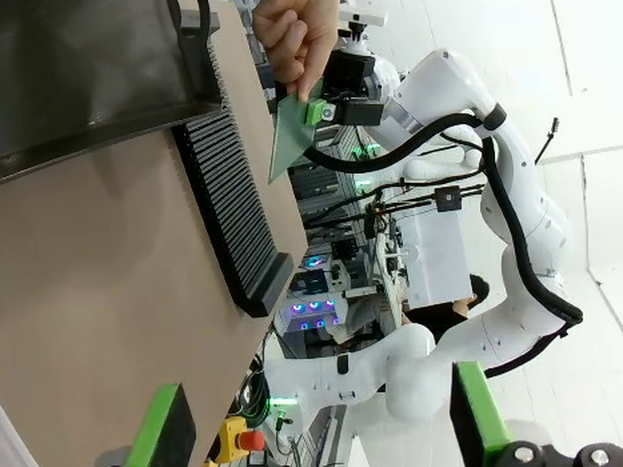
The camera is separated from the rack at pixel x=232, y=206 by 29.8 inches.
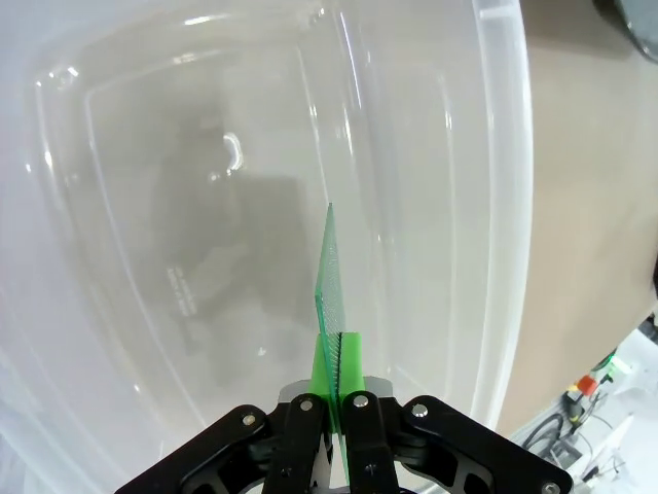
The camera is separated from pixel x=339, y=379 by 4.8 inches.
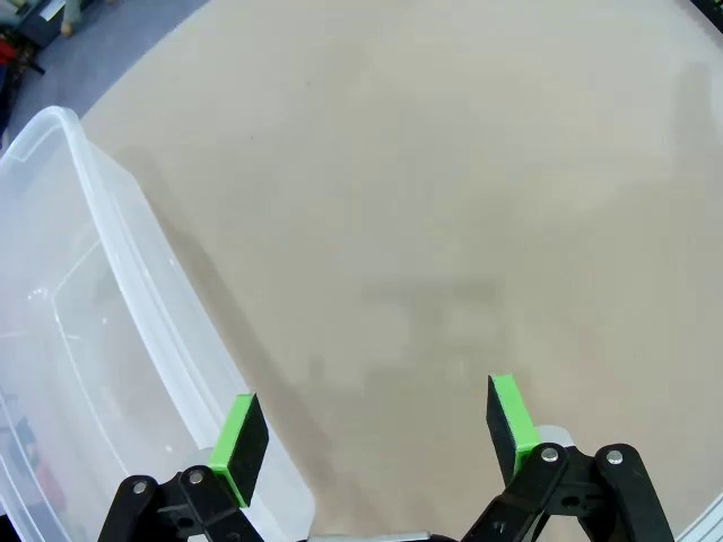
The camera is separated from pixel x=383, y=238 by 10.1 inches.
